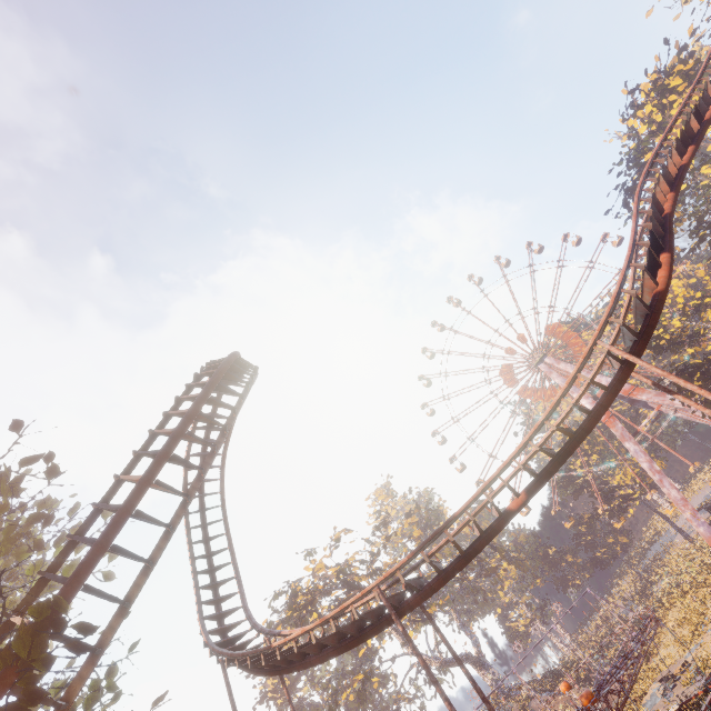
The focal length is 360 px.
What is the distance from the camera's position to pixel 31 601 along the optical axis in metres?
8.45

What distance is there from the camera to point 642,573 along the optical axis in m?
57.7

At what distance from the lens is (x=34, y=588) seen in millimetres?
8609

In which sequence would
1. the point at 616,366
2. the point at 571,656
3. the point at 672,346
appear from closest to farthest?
the point at 616,366 → the point at 672,346 → the point at 571,656

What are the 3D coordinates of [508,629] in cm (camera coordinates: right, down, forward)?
(2825, 5065, 6575)

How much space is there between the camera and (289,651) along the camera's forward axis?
1338 cm

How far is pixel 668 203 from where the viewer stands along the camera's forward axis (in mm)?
13547

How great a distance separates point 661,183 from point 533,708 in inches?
1894

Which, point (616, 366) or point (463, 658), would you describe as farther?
point (463, 658)

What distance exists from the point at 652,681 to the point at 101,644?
38.1 m

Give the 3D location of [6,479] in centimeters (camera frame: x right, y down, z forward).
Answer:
(-1103, 391, 1122)

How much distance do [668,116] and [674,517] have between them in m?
66.0

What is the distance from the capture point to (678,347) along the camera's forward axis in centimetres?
3447

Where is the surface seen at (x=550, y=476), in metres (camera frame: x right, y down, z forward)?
(6.35, 3.93, 11.58)

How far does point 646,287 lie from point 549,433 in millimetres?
5657

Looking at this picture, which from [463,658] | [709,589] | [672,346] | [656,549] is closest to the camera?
[709,589]

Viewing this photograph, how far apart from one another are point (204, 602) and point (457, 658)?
13500 millimetres

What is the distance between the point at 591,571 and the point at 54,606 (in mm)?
83915

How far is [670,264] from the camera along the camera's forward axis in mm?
11266

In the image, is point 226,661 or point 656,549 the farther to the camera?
point 656,549

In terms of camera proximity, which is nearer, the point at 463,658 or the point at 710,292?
the point at 710,292

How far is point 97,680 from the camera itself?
8898 mm

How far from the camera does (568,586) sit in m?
65.5
